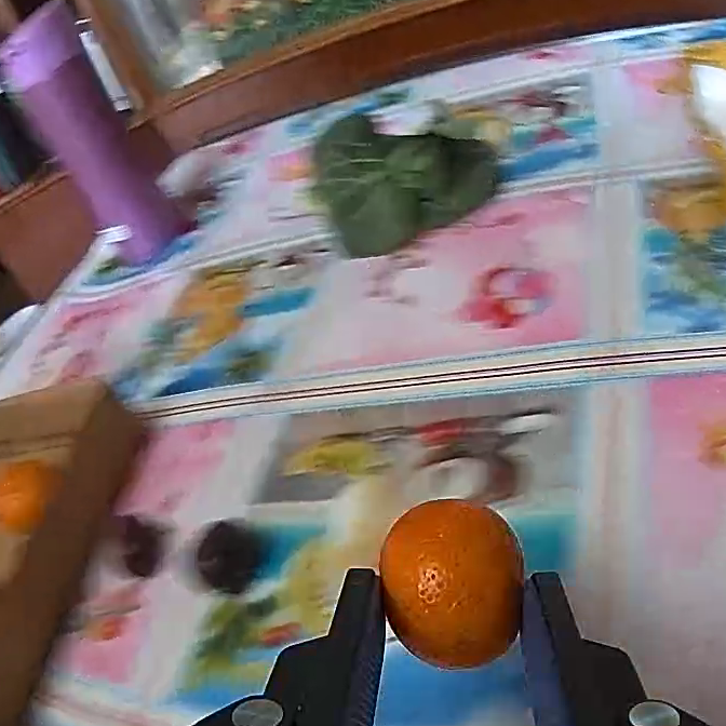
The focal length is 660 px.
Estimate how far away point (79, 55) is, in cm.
38.2
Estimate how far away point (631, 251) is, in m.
0.277
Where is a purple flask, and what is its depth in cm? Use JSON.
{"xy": [43, 63], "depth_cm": 36.3}
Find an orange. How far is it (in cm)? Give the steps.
Position in the image: (452, 569)
Edges: (451, 499), (451, 667)
Apparent span = 667 - 499 = 168 px
Real span ~ 3.2 cm
Depth = focal length * real span / apparent span = 660 * 3.2 / 168 = 12.6 cm
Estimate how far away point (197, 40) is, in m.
1.229
